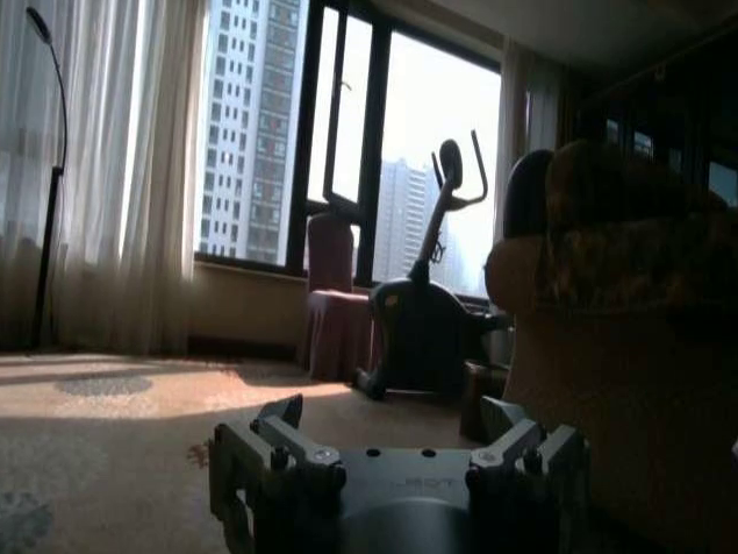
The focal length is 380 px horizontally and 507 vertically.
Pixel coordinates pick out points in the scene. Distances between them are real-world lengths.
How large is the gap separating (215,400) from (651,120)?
3.840 m

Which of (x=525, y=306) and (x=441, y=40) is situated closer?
(x=525, y=306)

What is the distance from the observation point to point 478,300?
12.016 ft

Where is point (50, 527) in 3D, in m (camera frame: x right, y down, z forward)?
(-0.657, 0.388, 0.781)

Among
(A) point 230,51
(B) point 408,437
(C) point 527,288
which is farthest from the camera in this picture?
(A) point 230,51

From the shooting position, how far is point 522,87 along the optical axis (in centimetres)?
373.7

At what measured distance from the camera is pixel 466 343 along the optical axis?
250.0cm

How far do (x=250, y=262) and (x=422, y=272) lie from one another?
1.410 m

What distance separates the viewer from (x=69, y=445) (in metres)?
1.131

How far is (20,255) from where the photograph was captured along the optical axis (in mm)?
2309

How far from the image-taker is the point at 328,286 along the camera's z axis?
2970mm

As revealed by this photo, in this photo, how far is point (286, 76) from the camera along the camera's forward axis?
3.102 m

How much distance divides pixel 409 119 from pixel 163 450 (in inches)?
117.85

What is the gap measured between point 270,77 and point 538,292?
258.8 centimetres

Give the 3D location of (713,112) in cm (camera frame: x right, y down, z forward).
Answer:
(266.1, -95.3, 289.0)

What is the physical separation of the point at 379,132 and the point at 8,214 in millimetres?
2613

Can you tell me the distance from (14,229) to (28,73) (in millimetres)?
732

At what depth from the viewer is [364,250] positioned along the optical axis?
130.92 inches

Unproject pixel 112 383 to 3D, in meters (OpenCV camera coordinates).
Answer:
(-1.197, 0.372, 1.761)

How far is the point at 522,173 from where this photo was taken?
1.449 meters

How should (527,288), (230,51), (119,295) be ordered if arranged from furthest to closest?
1. (230,51)
2. (119,295)
3. (527,288)

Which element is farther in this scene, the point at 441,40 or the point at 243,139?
the point at 441,40

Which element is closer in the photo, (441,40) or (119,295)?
(119,295)
